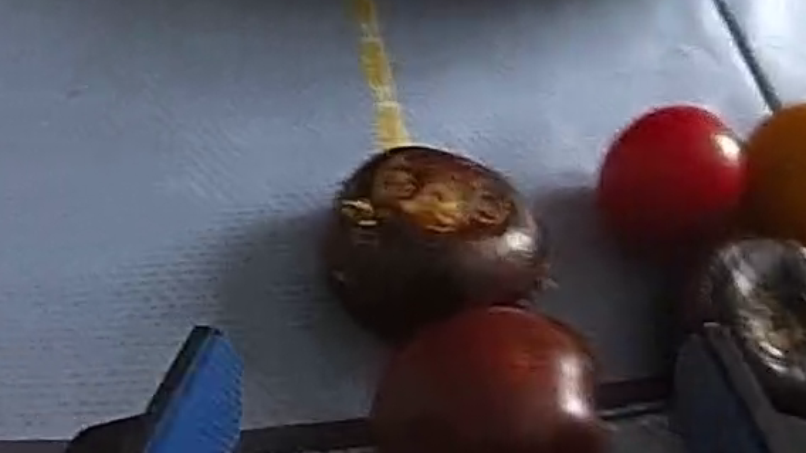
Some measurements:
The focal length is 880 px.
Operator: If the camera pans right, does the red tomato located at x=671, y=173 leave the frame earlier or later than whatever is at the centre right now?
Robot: Later
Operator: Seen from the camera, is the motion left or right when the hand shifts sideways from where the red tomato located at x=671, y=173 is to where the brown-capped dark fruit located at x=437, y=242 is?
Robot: Left
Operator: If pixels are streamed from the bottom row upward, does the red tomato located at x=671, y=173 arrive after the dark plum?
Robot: Yes
